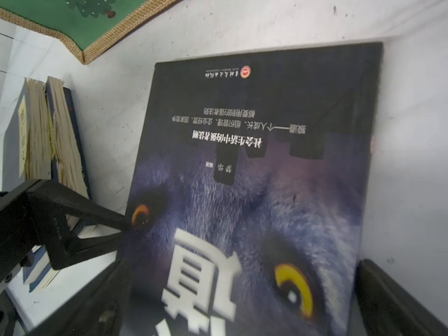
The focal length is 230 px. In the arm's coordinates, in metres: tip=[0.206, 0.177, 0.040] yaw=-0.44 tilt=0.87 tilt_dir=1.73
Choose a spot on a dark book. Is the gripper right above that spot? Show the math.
Dark book: at (241, 248)
Where the gripper would land: (266, 261)
Error right in the image ≈ -0.014 m
Error up in the image ≈ 0.004 m
Image right, in the arm's axes = (cos(yaw), sin(yaw)) = (cos(-0.44), sin(-0.44)) = (0.905, -0.426)
Image up, in the arm's axes = (-sin(yaw), cos(yaw)) = (0.426, 0.905)
Move = error right * image right + error up * image up = -0.014 * (0.905, -0.426) + 0.004 * (0.426, 0.905) = (-0.011, 0.010) m
New position = tip + move = (0.206, 0.177) + (-0.011, 0.010) = (0.195, 0.187) m
Length of the move = sqrt((-0.011)^2 + 0.010^2) = 0.015 m
Lined up (within 0.02 m)? 0.015 < 0.02, so yes
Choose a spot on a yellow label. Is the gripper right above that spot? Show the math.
Yellow label: at (22, 104)
Where the gripper would land: (266, 261)
Error right in the image ≈ -0.311 m
Error up in the image ≈ 0.129 m
Image right, in the arm's axes = (cos(yaw), sin(yaw)) = (cos(-0.44), sin(-0.44)) = (0.905, -0.426)
Image up, in the arm's axes = (-sin(yaw), cos(yaw)) = (0.426, 0.905)
Move = error right * image right + error up * image up = -0.311 * (0.905, -0.426) + 0.129 * (0.426, 0.905) = (-0.227, 0.249) m
New position = tip + move = (0.206, 0.177) + (-0.227, 0.249) = (-0.021, 0.426) m
Length of the move = sqrt((-0.227)^2 + 0.249^2) = 0.337 m
Lined up (within 0.02 m)? 0.337 >= 0.02, so no
